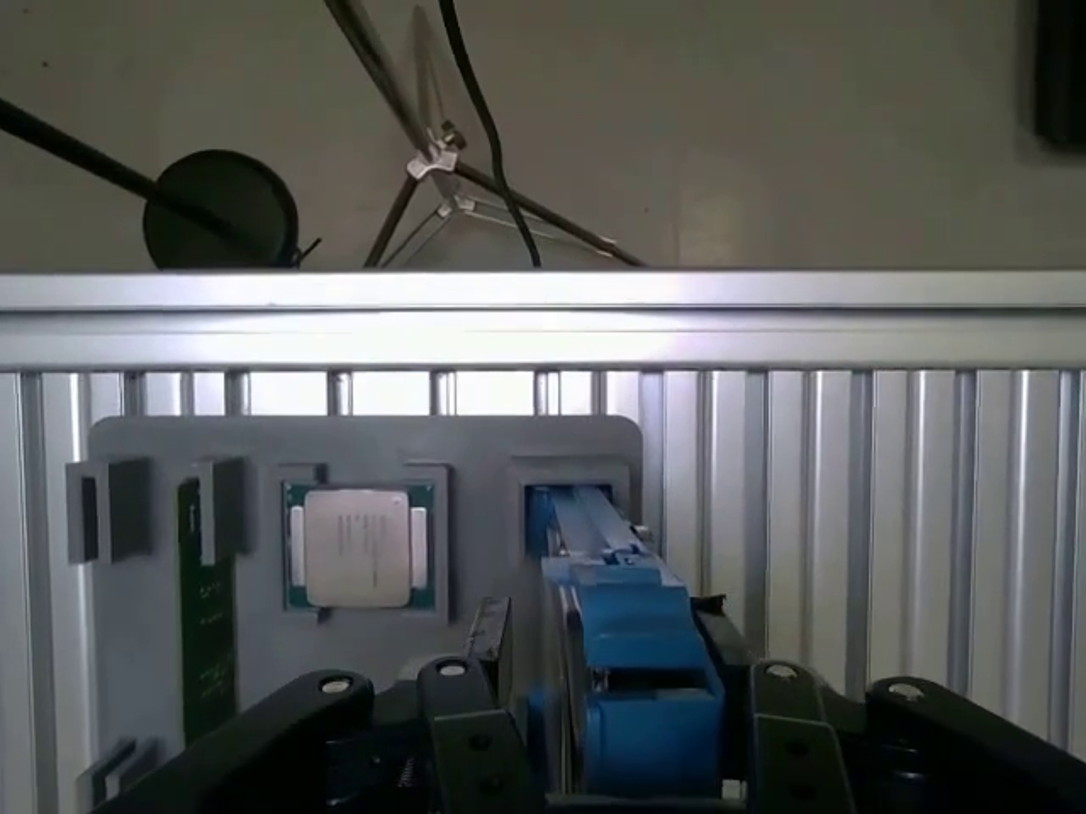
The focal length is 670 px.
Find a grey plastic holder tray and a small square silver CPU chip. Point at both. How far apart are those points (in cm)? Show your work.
Grey plastic holder tray: at (481, 462), depth ~ 25.4 cm
Small square silver CPU chip: at (357, 555), depth ~ 24.1 cm
Offset in the image plane ~ 5.4 cm
Depth offset = 25.4 - 24.1 = 1.3 cm
Straight-line distance = sqrt(offset in the image plane**2 + depth offset**2) = sqrt(5.4**2 + 1.3**2) = 5.6 cm
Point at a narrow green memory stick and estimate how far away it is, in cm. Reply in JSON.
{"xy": [209, 653], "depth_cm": 23.8}
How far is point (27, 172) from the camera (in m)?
1.030
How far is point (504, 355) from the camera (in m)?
0.259
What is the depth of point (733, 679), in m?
0.114
